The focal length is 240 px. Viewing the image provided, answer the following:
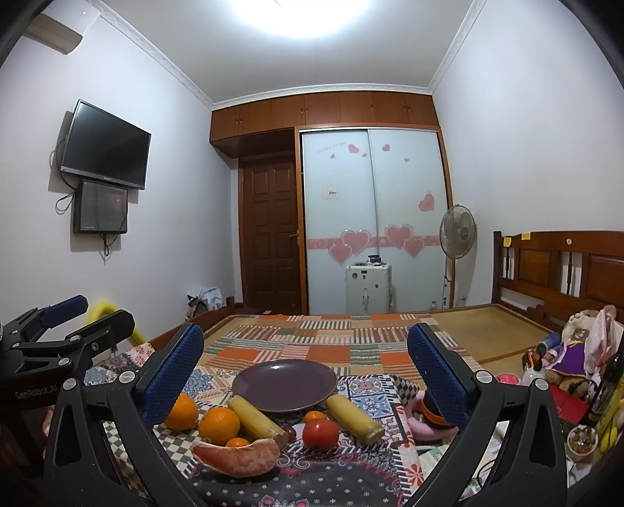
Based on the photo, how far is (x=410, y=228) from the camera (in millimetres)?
2168

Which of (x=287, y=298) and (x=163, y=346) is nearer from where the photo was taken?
(x=163, y=346)

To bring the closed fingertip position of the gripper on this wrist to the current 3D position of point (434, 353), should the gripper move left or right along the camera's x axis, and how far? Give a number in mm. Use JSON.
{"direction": "right", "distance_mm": 54}

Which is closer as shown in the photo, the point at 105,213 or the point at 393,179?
the point at 105,213

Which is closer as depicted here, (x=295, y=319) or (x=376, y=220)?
(x=295, y=319)

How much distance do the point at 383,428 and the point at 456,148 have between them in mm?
2415

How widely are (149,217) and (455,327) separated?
215.0cm

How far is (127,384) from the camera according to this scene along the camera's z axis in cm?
5.9

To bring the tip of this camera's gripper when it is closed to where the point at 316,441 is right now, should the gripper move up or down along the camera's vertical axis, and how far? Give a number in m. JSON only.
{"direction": "down", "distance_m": 0.192}

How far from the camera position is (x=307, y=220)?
234.6 centimetres

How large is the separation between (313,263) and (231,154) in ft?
6.06

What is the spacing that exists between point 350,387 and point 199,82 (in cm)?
279.6

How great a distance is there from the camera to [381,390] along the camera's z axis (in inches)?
15.10

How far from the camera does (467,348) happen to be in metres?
0.82

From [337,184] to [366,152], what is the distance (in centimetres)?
46.3

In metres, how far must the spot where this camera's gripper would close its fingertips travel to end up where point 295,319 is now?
1.37

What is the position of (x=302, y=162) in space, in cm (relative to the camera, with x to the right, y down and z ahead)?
(-2.7, -97.3, 231.0)

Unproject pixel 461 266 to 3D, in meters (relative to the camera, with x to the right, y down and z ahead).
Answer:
(1.392, 0.069, 1.821)

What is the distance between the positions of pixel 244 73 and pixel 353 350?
8.384ft

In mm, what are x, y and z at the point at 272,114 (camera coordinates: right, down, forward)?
(-357, -1577, 2289)

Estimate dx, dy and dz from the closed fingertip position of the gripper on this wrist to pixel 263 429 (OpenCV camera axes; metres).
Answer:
(-0.055, 0.188, 0.127)

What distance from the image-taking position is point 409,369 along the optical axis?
75.2 centimetres

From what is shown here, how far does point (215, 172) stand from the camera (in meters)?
2.62

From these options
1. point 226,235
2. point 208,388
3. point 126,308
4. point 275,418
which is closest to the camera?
point 275,418

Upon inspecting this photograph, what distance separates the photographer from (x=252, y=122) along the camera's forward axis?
2.33m

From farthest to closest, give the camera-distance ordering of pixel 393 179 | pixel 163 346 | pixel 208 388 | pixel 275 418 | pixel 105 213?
pixel 393 179, pixel 105 213, pixel 163 346, pixel 208 388, pixel 275 418

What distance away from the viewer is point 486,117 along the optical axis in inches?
45.79
